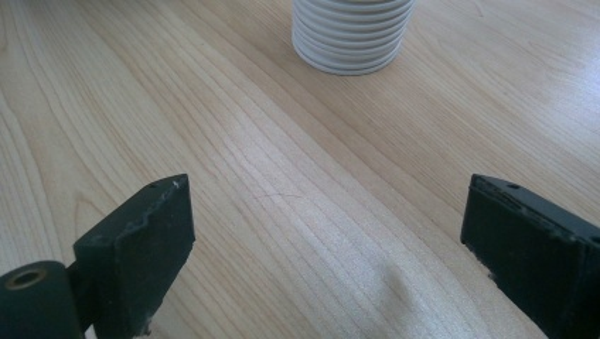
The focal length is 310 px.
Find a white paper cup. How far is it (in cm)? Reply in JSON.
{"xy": [347, 31], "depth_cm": 16.6}
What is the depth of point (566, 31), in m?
0.218
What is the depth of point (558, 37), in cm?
21.4
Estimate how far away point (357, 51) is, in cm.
17.8
